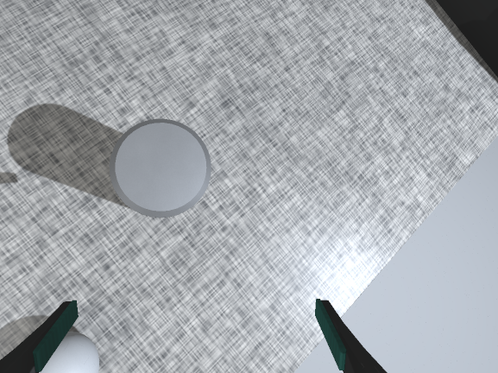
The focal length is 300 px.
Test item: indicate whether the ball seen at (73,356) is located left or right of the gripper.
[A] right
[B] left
[B] left
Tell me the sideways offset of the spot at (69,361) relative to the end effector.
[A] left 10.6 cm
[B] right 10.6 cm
[A] left 10.6 cm
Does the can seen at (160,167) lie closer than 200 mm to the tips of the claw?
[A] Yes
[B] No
[A] Yes
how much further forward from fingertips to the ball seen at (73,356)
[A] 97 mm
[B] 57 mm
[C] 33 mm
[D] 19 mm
[A] 97 mm
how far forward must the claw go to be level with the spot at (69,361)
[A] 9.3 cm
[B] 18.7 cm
[A] 9.3 cm
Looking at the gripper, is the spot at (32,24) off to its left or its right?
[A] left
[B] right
[A] left
